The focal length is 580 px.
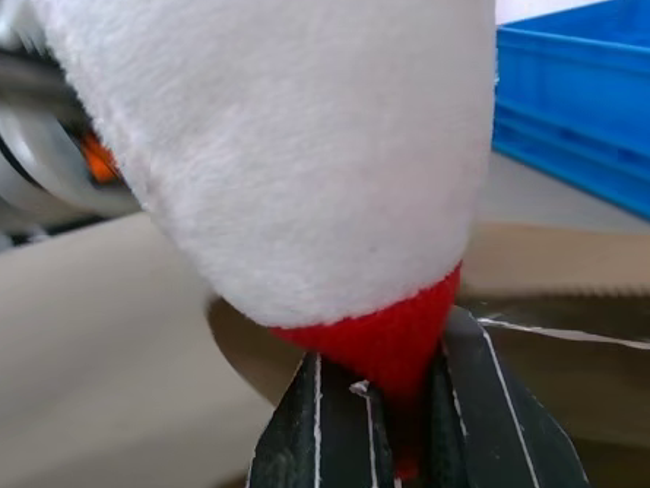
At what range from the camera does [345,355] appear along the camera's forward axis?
67mm

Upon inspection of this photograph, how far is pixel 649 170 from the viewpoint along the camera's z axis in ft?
1.597

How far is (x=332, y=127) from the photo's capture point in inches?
2.24

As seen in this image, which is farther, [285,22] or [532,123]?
[532,123]

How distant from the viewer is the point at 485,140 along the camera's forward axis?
65 mm

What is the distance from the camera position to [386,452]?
0.199ft

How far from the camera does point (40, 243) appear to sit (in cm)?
64.7

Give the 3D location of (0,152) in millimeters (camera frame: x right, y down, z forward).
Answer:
(-86, -24, 152)

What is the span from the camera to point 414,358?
2.69 inches

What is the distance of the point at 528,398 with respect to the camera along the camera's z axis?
6.5 centimetres

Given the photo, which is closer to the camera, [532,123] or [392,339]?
[392,339]

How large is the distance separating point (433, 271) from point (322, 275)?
13 millimetres

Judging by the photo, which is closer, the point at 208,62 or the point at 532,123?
the point at 208,62

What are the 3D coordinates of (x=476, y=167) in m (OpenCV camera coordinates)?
(0.017, -0.009, 0.064)

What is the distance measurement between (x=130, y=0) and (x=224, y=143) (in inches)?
0.63

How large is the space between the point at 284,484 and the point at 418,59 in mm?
46

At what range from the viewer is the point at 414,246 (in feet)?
0.203

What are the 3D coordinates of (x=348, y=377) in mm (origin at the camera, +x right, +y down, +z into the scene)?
(3, 16, 66)
